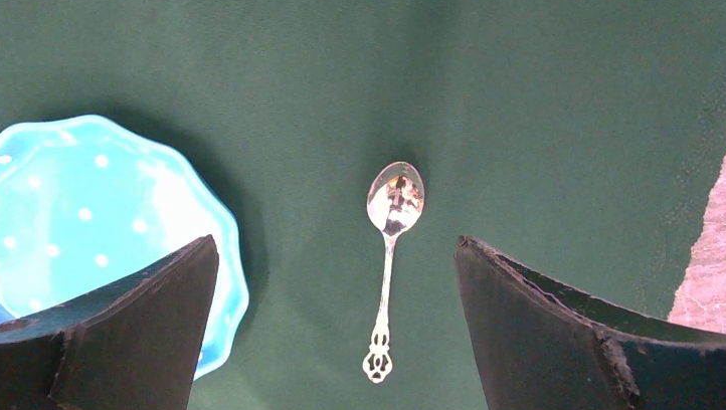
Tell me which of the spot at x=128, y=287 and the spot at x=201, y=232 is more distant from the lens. spot at x=201, y=232
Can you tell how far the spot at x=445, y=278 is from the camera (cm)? 29.5
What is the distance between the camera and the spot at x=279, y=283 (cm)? 29.4
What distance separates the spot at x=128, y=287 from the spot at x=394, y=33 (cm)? 20.8
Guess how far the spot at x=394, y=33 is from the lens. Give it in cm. 25.1
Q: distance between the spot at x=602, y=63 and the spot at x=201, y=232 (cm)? 26.4
